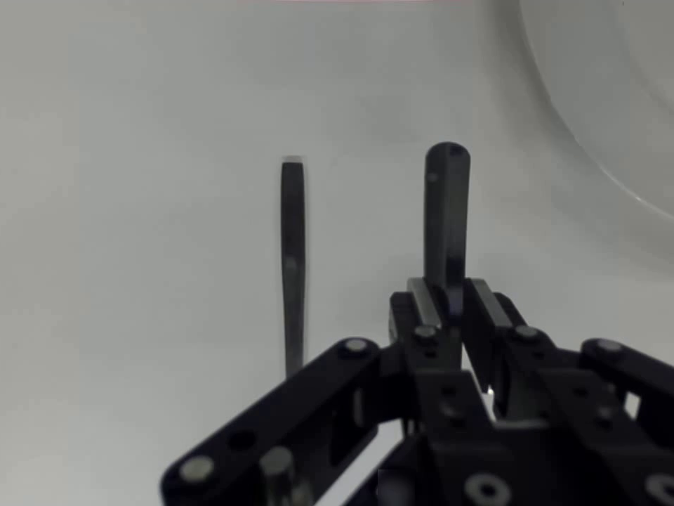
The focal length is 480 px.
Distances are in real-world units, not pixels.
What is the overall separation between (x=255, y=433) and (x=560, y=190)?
0.19m

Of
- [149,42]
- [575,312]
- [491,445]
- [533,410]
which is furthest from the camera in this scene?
[575,312]

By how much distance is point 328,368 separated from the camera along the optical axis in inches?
4.39

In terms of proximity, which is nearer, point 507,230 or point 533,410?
point 533,410

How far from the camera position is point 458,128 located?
0.22 metres

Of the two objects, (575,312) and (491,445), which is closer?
(491,445)

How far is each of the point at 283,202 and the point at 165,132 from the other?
62 millimetres

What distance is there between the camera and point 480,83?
21.5 centimetres

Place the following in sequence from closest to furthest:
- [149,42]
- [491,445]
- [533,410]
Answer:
1. [491,445]
2. [533,410]
3. [149,42]

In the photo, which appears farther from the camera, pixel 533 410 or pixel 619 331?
pixel 619 331

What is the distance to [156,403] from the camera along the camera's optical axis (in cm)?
24.9

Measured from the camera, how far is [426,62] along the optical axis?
0.21m

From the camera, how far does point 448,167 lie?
16.3 centimetres

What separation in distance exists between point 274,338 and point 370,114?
118 mm

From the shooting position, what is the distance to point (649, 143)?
0.21m

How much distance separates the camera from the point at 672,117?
210 mm

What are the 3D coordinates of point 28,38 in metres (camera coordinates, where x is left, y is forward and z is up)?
(0.135, 0.215, 0.094)

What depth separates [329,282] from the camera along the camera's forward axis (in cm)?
23.5

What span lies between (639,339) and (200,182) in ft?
0.75

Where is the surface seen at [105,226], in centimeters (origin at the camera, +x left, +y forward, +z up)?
(10.9, 23.2, 1.2)

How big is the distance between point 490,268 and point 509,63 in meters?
0.09

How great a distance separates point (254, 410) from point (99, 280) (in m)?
0.17

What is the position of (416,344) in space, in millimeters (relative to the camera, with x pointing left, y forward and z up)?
(-20, 120, -23)
